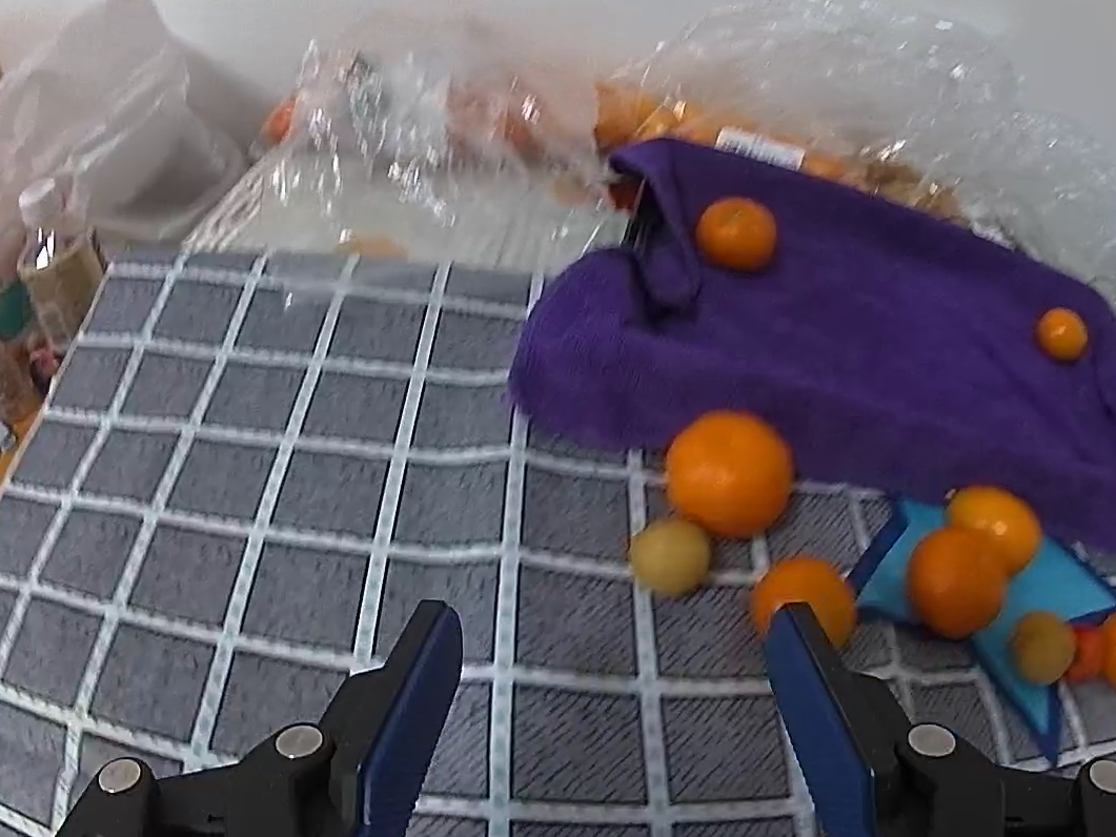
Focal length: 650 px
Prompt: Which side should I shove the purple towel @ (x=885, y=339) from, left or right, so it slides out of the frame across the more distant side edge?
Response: right

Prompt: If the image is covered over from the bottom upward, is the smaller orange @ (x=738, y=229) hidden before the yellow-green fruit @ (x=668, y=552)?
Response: no

